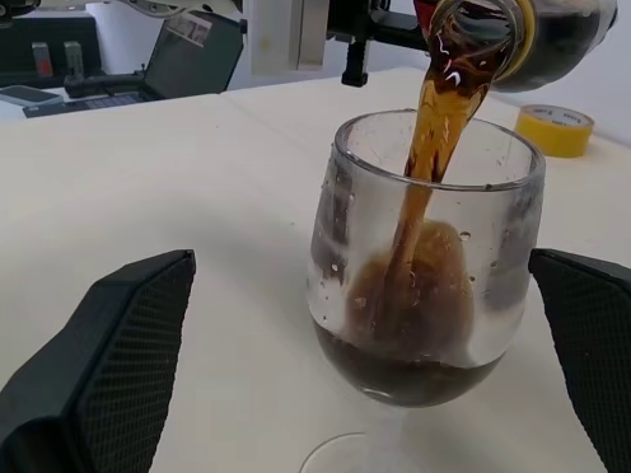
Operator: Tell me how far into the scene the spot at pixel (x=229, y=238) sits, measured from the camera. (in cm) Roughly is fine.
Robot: I'd estimate 38 centimetres.
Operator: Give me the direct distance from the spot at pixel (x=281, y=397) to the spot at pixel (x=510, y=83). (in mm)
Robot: Somewhere around 194 millimetres.
